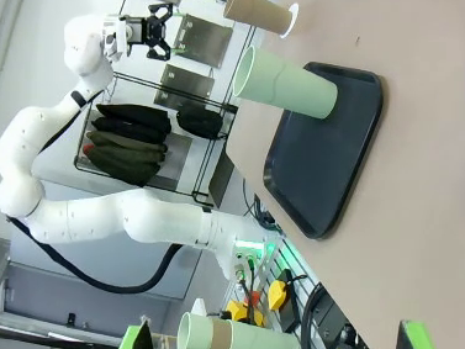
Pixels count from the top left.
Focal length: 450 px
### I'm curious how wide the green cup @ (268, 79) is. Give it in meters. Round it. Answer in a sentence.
The span of the green cup @ (268, 79) from edge to edge is 0.07 meters.

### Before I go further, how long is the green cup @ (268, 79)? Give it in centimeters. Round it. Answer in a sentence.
The length of the green cup @ (268, 79) is about 17 centimeters.

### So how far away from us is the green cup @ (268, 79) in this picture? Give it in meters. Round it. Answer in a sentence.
The green cup @ (268, 79) sits 0.67 meters from the camera.

